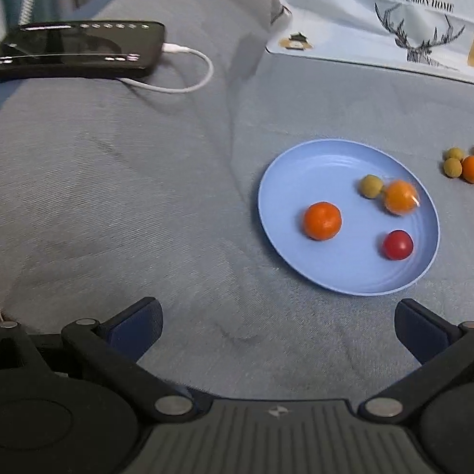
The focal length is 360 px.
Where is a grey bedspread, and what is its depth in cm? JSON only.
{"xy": [96, 196], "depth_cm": 21.3}
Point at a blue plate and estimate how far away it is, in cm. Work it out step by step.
Position in the image: (326, 170)
Edge pixels: (264, 175), (434, 260)
Span in the image = sqrt((434 - 264)^2 + (260 - 175)^2) = 190 px
Actual span ≈ 19.6 cm
Distance = focal length * actual span / span in the image = 360 * 19.6 / 190 = 37.1 cm
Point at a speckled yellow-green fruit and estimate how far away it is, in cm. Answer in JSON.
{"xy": [372, 185], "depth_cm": 39.1}
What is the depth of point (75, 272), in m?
0.190
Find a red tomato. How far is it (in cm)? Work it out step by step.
Position in the image: (399, 246)
Edge pixels: (397, 230), (397, 260)
Span in the image = 260 - 230 = 30 px
Actual span ≈ 3.0 cm
Distance = focal length * actual span / span in the image = 360 * 3.0 / 30 = 36.0 cm
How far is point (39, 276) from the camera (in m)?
0.173
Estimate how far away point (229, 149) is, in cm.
38.0
